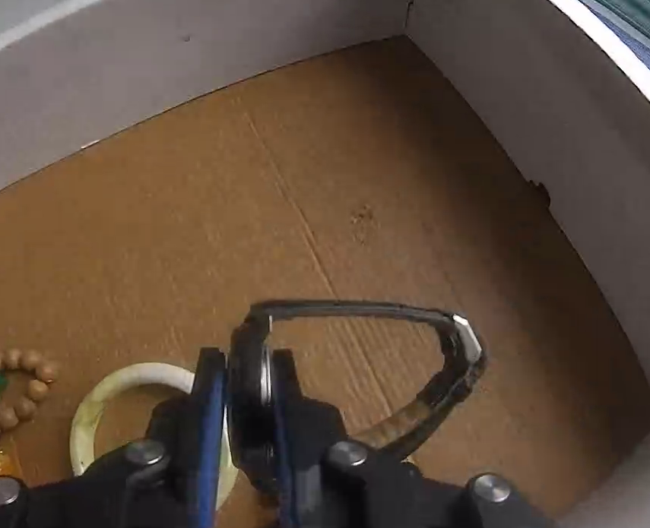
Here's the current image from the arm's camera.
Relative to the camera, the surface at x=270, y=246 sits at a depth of 0.23 m.
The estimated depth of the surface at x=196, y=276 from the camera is 0.22 m.
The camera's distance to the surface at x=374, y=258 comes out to 0.23 m.
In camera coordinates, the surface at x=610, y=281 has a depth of 0.21 m.
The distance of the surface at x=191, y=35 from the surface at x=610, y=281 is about 0.26 m.
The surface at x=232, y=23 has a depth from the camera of 0.23 m.
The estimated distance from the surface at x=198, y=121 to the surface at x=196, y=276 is 0.10 m.
